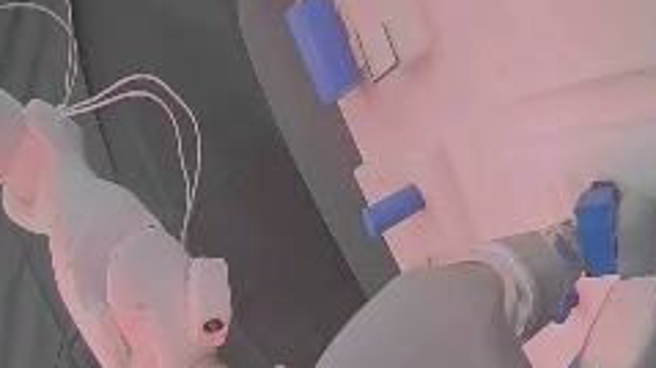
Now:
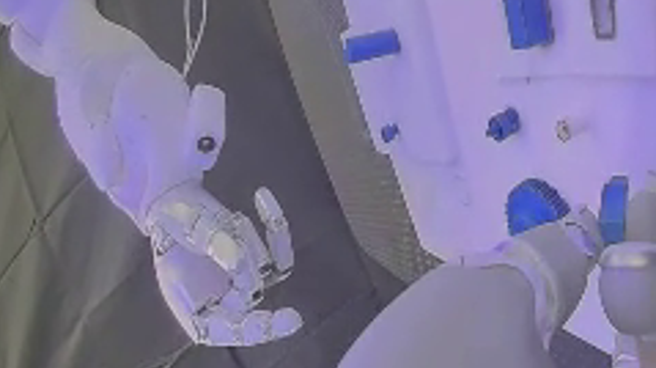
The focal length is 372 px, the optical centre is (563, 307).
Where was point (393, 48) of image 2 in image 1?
[418, 205]
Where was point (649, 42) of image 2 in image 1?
out of view
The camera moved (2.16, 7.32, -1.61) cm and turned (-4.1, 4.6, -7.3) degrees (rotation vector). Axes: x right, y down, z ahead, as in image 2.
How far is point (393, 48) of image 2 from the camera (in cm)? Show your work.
In image 1: (418, 205)
Lens distortion: too large to triangulate
Depth ≈ 22.8 cm
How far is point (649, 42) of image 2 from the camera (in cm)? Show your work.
In image 1: out of view, so can't triangulate
Depth ≈ 12.8 cm
